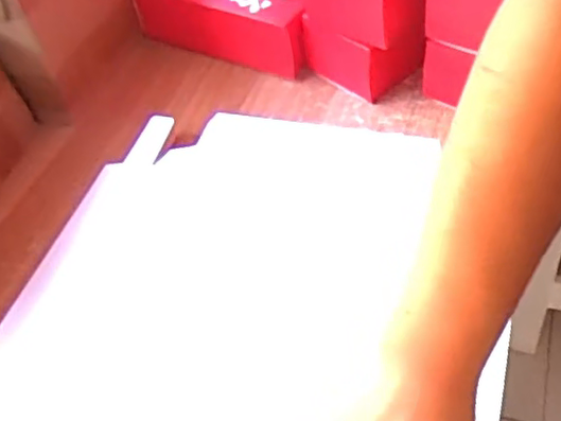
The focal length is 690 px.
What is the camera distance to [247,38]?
0.681m

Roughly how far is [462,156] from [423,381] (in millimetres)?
108

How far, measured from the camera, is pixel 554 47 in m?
0.283

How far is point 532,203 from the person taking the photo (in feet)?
1.020

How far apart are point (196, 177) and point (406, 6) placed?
0.235m

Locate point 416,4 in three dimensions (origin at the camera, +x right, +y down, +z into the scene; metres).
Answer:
(0.118, -0.179, 0.585)

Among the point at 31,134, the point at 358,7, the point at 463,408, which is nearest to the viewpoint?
the point at 463,408

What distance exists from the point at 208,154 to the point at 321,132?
104 millimetres

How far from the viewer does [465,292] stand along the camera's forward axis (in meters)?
0.321

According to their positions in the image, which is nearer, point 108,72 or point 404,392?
point 404,392

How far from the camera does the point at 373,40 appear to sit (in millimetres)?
594

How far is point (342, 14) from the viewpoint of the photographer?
1.945 feet

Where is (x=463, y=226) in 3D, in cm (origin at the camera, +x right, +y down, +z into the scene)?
(8.6, 0.7, 31.7)

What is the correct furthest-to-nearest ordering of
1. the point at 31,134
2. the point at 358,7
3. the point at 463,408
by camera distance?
the point at 31,134 > the point at 358,7 > the point at 463,408

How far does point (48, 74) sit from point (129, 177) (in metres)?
0.134

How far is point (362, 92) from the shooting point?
2.167 ft

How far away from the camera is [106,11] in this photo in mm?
728

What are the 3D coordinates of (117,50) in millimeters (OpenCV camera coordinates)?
(-169, -167, 728)

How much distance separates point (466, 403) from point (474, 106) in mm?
140

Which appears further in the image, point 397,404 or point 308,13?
point 308,13

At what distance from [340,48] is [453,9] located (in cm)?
11.4

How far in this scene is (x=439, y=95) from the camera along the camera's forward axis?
64.5cm
